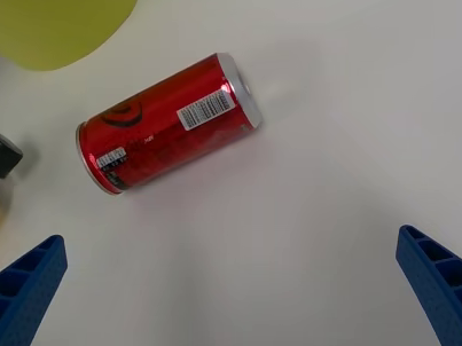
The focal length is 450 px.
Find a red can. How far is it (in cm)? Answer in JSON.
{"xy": [211, 103], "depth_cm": 25.5}
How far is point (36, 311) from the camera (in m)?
0.123
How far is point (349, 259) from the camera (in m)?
0.231
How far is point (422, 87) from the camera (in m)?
0.265
